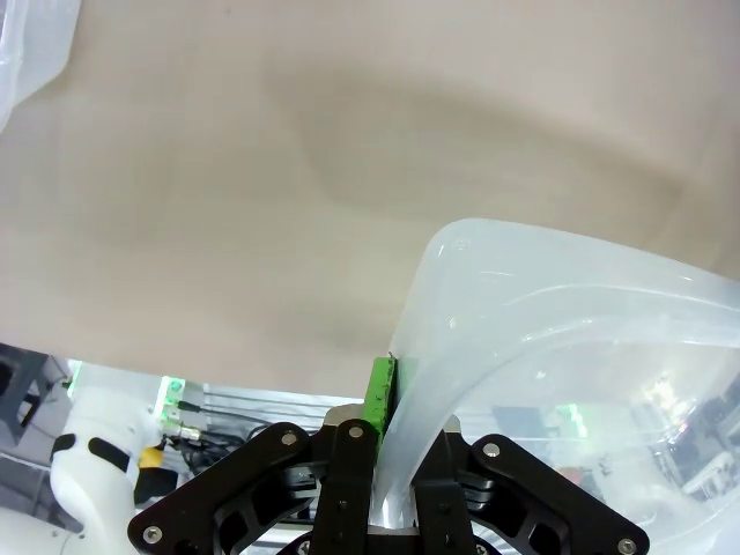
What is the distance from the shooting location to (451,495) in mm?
86

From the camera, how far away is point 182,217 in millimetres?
287

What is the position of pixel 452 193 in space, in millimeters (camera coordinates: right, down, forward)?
(60, -66, 297)

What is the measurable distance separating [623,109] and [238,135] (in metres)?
0.28

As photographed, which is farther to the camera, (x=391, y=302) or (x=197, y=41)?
(x=391, y=302)

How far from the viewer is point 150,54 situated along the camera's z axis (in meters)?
0.21

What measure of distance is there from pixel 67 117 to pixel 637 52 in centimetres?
42.0

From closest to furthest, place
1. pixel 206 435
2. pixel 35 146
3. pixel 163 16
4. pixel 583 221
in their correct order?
pixel 163 16 → pixel 35 146 → pixel 583 221 → pixel 206 435

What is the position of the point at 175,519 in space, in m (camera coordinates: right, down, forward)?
(-0.043, 0.052, 0.075)

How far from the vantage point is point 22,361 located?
4.747 feet

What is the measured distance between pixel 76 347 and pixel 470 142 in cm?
41.3

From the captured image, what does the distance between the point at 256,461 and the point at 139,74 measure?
25.3cm

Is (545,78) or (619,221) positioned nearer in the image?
(545,78)

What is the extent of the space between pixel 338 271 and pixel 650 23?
0.32 metres

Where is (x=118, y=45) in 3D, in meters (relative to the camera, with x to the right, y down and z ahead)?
(-0.164, -0.155, 0.207)

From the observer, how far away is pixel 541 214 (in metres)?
0.31

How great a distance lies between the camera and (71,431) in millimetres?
391

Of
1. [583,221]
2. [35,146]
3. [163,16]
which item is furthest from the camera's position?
[583,221]

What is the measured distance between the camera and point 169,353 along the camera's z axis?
0.37m

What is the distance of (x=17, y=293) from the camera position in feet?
1.01

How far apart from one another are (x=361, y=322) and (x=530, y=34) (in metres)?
0.26

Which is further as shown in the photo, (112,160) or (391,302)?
(391,302)

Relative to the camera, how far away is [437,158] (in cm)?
28.0
